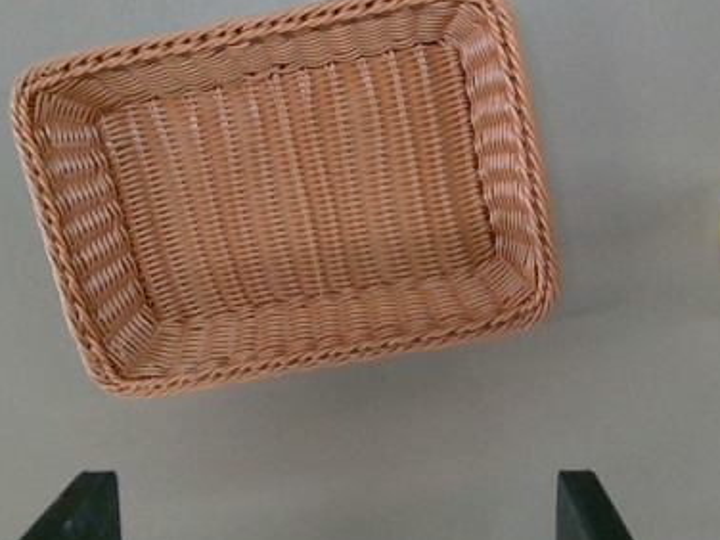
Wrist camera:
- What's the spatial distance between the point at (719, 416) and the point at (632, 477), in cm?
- 8.4 cm.
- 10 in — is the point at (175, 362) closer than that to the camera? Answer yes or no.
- No.
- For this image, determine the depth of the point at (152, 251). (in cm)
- 57.0 cm.
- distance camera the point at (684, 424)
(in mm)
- 593 mm.
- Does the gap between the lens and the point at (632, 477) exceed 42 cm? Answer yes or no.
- Yes.
